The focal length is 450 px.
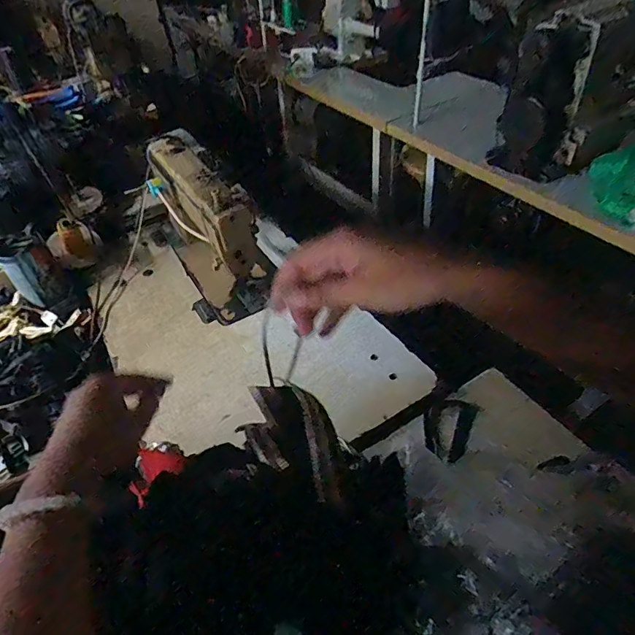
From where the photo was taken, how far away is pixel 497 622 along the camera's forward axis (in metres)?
0.362

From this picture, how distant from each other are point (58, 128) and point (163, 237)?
17.35 inches

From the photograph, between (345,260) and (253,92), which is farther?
(253,92)

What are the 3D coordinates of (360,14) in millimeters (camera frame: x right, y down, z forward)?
(208, -1450, 2179)

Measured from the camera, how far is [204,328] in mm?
942

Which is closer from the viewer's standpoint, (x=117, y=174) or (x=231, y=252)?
(x=231, y=252)

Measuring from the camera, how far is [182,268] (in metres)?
1.115

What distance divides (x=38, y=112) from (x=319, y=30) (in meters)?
1.693

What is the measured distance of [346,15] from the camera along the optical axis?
2203 mm

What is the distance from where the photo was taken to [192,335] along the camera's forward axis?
931 mm

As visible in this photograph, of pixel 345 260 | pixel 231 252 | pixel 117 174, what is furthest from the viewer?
pixel 117 174

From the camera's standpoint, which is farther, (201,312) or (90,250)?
(90,250)

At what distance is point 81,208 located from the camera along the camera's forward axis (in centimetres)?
124.2

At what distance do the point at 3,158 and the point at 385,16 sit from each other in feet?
5.789

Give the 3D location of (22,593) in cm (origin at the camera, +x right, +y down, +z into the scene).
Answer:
(-15.2, 14.2, 23.4)

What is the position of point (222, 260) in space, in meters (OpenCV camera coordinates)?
(-0.191, -0.114, 0.918)

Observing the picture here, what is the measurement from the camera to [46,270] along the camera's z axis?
1023 mm

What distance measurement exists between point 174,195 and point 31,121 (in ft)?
1.711

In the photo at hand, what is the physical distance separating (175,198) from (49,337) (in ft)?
1.329

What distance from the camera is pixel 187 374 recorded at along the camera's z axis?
0.853 m

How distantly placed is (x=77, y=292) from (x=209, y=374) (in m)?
0.444

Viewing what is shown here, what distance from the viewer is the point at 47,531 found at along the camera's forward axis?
25.3 cm

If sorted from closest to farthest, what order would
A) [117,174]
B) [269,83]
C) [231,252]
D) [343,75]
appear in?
1. [231,252]
2. [117,174]
3. [343,75]
4. [269,83]
